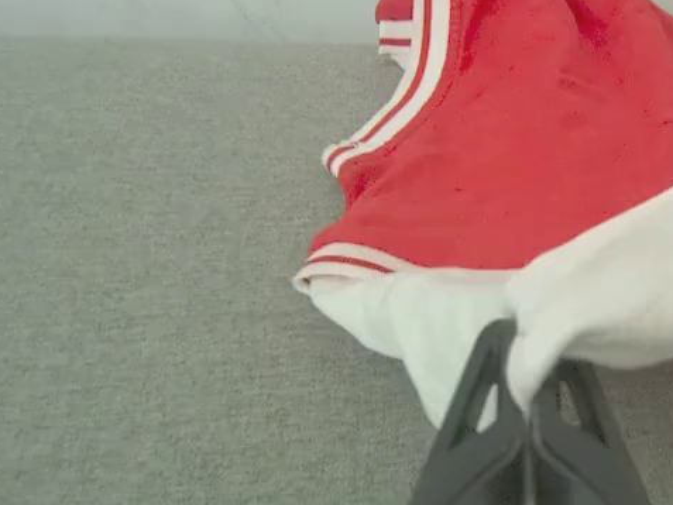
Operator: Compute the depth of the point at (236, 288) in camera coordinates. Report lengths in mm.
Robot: 237
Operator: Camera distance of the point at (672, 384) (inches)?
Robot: 7.4
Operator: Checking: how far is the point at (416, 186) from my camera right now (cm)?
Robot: 24.0
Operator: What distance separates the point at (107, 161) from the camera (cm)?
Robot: 29.7
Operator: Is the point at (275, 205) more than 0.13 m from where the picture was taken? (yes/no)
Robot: Yes.
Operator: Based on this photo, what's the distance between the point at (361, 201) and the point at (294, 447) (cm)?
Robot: 8.8
